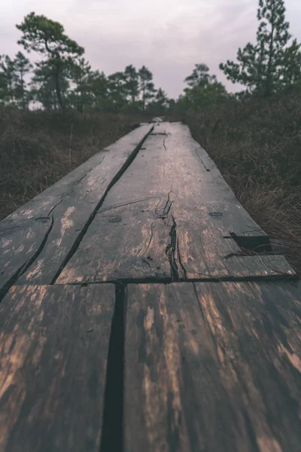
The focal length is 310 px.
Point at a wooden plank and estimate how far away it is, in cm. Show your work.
Position in the image: (170, 222)
Edge pixels: (91, 224), (251, 220)
Size in the image = sqrt((251 - 91)^2 + (224 - 220)^2) = 160 px
Physical size ≈ 24.0 cm
Distance = focal length * physical size / size in the image = 310 * 24.0 / 160 = 46.5 cm
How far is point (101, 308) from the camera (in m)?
0.301
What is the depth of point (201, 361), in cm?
25.8
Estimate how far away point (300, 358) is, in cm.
26.1
